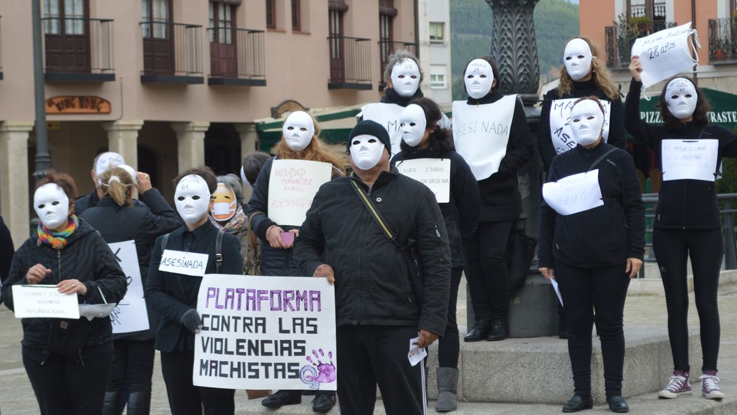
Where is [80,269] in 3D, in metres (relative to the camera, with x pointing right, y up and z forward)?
(-1.62, -0.35, 7.27)

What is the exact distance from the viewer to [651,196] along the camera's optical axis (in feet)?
56.7

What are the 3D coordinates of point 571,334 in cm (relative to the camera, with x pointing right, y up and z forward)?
(120, -75, 769)

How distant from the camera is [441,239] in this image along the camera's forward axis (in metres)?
6.40

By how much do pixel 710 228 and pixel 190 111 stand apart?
26687mm

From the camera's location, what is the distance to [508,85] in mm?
9055

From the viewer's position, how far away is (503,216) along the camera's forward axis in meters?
8.35

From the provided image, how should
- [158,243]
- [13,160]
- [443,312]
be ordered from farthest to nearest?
[13,160], [158,243], [443,312]

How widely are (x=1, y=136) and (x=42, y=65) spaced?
9.03m

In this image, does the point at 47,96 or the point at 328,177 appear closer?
the point at 328,177

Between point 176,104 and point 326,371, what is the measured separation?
27.1 metres

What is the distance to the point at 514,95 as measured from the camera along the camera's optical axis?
8.41m

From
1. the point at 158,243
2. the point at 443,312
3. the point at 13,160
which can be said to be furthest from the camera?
the point at 13,160

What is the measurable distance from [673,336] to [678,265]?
476 mm

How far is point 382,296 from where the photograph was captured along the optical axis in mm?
6293

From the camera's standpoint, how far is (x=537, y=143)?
9055mm

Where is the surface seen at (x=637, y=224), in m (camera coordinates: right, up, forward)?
(1.56, -0.10, 7.54)

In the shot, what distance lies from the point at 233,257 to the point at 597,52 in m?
2.64

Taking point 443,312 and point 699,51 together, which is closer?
point 443,312

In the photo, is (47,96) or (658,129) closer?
(658,129)

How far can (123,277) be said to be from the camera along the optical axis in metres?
7.40

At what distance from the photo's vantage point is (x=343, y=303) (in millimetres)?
6438

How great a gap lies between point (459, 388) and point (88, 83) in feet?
79.0
